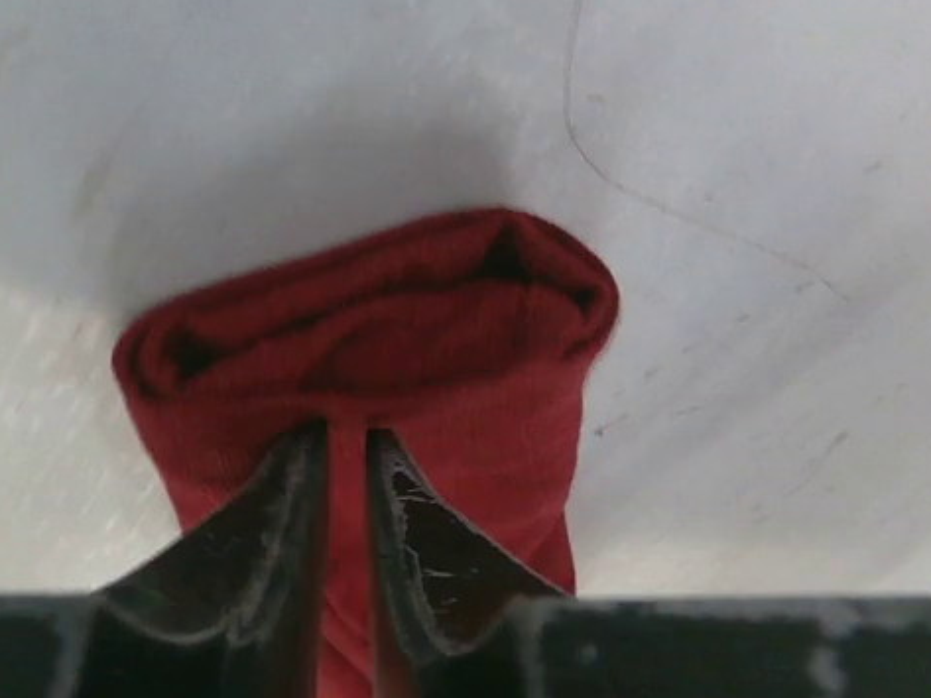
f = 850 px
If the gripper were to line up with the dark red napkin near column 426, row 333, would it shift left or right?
right
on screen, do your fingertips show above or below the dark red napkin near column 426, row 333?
below
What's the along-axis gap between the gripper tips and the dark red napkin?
about 14 millimetres
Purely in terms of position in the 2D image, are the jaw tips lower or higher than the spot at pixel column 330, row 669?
higher
